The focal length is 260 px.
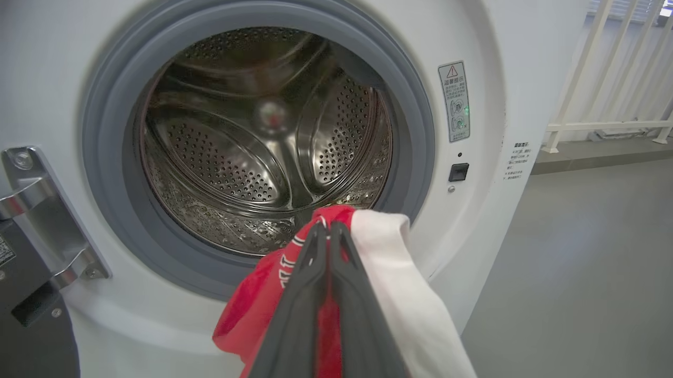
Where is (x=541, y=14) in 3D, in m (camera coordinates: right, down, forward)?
(0.188, -0.154, 0.223)

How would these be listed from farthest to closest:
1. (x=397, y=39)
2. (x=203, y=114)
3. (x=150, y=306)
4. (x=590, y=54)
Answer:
(x=590, y=54) → (x=203, y=114) → (x=150, y=306) → (x=397, y=39)

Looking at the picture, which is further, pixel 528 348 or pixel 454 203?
pixel 528 348

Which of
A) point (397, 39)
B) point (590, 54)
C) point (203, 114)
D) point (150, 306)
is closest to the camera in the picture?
point (397, 39)

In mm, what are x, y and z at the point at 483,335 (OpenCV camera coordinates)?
(348, 358, 589)

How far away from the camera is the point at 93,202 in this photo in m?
0.22

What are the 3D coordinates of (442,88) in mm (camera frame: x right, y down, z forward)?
(106, -93, 253)

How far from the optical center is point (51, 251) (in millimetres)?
216

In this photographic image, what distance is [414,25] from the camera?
21.8 centimetres

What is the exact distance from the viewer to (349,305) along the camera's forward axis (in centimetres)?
6.7

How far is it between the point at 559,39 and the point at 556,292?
29.47 inches

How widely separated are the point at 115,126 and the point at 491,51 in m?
0.33

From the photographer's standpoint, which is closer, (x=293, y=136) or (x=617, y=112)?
(x=293, y=136)

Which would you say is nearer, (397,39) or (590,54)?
(397,39)

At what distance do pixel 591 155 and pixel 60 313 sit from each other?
1.91 metres

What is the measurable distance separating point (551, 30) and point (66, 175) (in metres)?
0.45

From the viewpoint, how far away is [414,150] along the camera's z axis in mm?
278

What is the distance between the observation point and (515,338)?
57.8cm

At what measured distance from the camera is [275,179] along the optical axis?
63.0 cm

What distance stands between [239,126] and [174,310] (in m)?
0.37

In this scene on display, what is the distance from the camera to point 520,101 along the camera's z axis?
26.0 cm

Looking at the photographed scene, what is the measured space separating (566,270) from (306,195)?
2.702 ft

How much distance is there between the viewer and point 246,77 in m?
0.51
